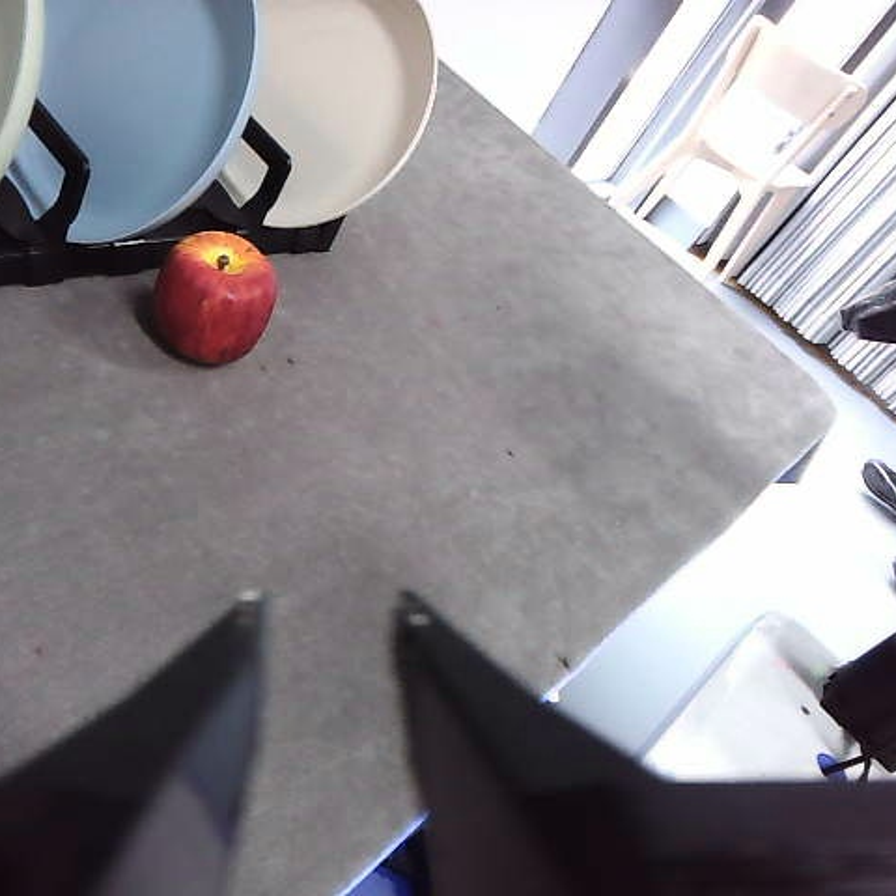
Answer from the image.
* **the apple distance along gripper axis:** 35.5 cm
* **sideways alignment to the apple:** 6.4 cm to the left
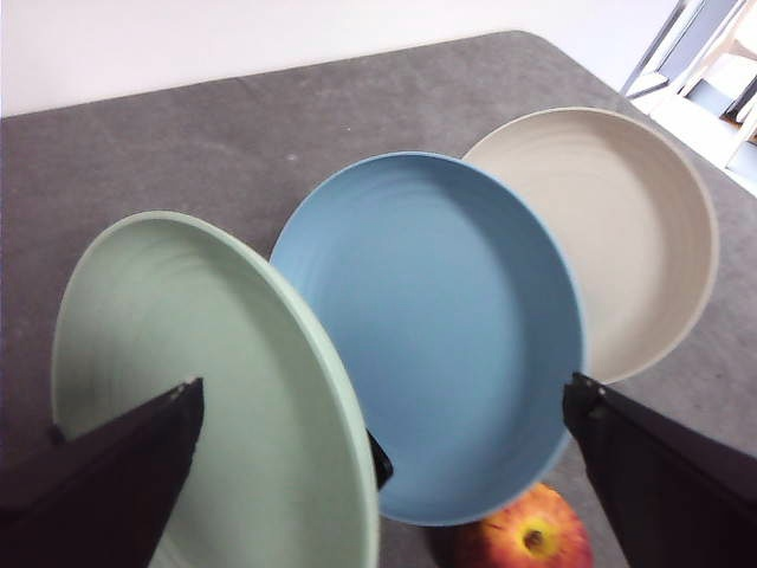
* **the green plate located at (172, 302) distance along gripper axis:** 11.5 cm
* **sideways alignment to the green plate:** 9.9 cm to the left
